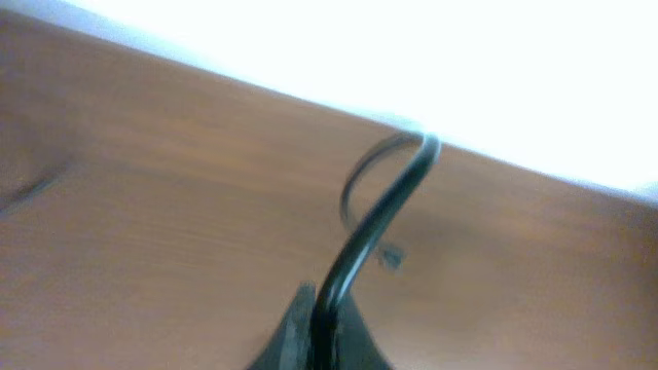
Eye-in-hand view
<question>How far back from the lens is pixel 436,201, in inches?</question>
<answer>20.5 inches</answer>
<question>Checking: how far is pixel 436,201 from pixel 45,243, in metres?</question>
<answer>0.481 metres</answer>
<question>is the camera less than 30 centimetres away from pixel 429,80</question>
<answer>no</answer>
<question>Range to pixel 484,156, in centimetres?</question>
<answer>60.0 centimetres</answer>
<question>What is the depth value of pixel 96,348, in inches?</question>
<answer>11.8 inches</answer>
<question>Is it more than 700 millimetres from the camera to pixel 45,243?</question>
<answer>no</answer>
